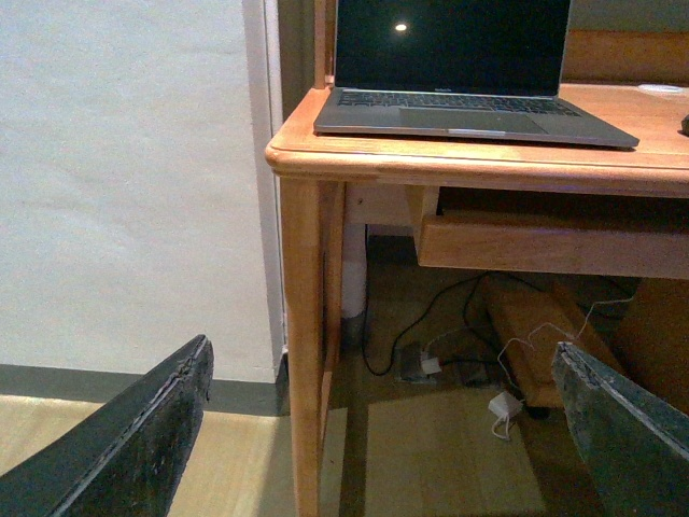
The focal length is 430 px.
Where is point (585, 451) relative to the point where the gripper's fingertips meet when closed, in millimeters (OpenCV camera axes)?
(42, 18, -13)

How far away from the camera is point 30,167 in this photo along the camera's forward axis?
0.695 metres

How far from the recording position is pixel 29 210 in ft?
2.422

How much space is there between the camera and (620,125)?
0.488 m

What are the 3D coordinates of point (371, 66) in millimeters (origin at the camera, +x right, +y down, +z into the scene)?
(37, -260, 561)

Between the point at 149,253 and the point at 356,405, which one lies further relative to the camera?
the point at 356,405

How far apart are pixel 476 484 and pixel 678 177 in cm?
73.9

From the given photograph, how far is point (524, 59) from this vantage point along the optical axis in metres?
0.546

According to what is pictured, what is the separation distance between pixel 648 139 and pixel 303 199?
355mm

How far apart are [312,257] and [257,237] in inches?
13.48

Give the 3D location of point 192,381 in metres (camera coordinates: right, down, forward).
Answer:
(-0.031, 0.024, 0.088)

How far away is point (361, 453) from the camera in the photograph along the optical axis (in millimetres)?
938

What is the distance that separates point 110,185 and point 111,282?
0.203 m

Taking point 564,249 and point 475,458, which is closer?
point 564,249

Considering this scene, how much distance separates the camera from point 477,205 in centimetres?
39.8

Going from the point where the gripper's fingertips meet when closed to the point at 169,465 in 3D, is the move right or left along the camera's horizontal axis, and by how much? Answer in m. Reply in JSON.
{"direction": "left", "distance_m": 0.042}

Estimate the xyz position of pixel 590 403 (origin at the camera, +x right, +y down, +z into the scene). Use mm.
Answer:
(50, 28, 87)

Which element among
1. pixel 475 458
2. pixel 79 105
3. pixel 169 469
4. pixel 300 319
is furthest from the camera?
pixel 475 458

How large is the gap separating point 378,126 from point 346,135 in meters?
0.031

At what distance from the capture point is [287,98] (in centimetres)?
74.8

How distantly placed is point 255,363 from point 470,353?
2.042 feet

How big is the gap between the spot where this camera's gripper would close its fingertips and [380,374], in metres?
1.069

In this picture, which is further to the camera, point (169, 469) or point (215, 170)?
point (215, 170)

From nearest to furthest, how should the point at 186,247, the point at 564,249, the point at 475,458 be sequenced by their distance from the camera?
the point at 564,249
the point at 186,247
the point at 475,458

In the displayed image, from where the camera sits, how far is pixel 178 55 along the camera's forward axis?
1.969 ft

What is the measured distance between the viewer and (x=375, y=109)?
460 millimetres

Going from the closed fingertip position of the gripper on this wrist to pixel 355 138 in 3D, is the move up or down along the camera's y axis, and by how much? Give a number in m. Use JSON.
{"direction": "up", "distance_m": 0.137}
